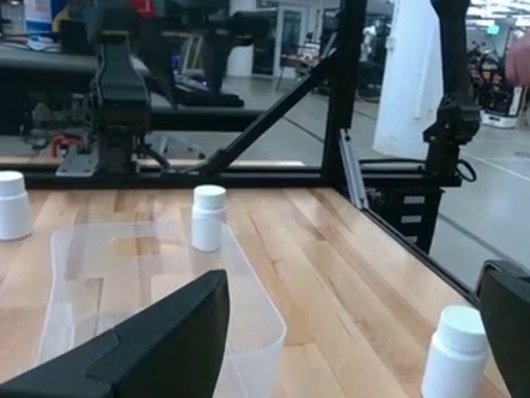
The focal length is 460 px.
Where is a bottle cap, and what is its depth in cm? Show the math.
Position in the image: (460, 328)
Edge pixels: (462, 305), (462, 352)
Apparent size = 352 - 305 = 47 px
True size ≈ 3.1 cm
Distance = focal length · true size / apparent size = 460 · 3.1 / 47 = 30.3 cm
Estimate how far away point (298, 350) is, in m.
0.318
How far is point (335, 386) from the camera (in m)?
0.294
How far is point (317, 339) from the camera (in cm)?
33.1
